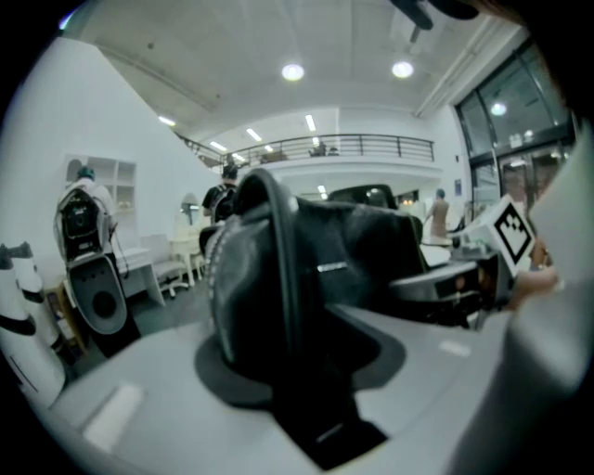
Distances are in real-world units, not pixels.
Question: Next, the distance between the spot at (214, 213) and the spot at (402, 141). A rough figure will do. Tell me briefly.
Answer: About 18 ft, straight-line.

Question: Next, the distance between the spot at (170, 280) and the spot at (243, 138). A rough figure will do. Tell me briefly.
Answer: About 24 ft, straight-line.

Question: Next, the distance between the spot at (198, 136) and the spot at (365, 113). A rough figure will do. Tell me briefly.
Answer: About 23 ft, straight-line.

